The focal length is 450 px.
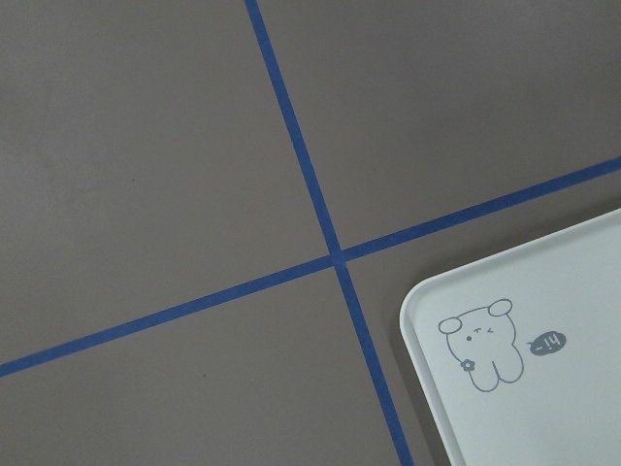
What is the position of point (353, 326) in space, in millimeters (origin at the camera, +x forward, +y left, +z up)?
(362, -34, -73)

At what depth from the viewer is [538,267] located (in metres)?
0.351

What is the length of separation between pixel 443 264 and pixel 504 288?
4.9 cm

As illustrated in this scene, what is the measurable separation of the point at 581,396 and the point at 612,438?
0.038 metres

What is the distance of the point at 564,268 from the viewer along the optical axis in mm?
350

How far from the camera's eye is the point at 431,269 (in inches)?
14.18

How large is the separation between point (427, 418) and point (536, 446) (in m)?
0.083

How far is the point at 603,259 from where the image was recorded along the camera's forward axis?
13.72 inches

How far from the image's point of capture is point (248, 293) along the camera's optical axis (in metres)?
0.370

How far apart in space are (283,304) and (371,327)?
7.3 centimetres

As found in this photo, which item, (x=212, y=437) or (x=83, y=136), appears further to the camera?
(x=83, y=136)

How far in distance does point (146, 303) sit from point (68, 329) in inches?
2.78

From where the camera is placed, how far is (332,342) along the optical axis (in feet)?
1.187

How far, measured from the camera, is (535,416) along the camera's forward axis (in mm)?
344

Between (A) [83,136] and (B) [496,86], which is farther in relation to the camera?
(A) [83,136]

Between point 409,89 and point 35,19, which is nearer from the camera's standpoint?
point 409,89

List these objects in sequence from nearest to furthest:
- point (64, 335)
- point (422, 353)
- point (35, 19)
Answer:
point (422, 353)
point (64, 335)
point (35, 19)

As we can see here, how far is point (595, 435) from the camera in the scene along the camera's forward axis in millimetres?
339

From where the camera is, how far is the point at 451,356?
0.352 meters

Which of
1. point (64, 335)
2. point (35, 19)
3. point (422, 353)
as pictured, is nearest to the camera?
point (422, 353)

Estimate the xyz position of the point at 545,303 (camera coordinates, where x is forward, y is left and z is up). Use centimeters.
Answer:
(34.9, -18.2, -5.3)

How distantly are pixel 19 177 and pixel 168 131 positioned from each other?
0.138 m

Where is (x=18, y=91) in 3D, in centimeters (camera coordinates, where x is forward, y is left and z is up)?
(39.9, 26.0, 12.8)
